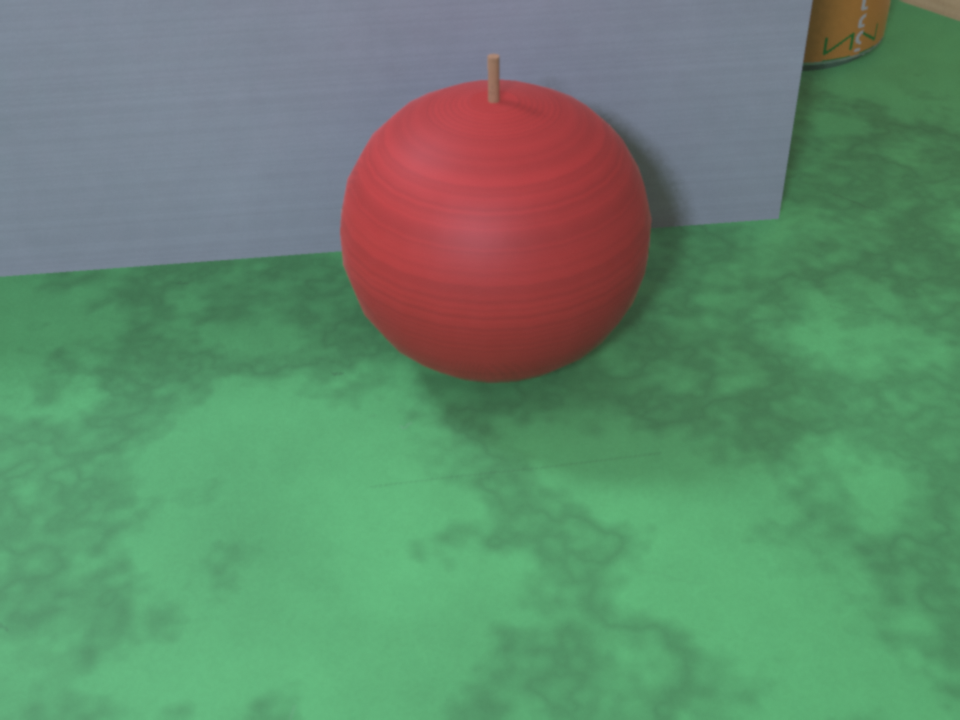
[request] pixel (598, 105) further than 200 mm from cam
[reply] Yep
[request] What's the depth to pixel (117, 126) in mm? Number only.
[reply] 309
[request] What is the distance between the camera and pixel (254, 84) in mm? Number only.
[reply] 307
[request] Where along the depth axis is pixel (853, 23), counting from the camera in mm? Number only.
[reply] 416
[request] If I'm looking through this camera, how far away is pixel (716, 221) in mm? Number only.
[reply] 347
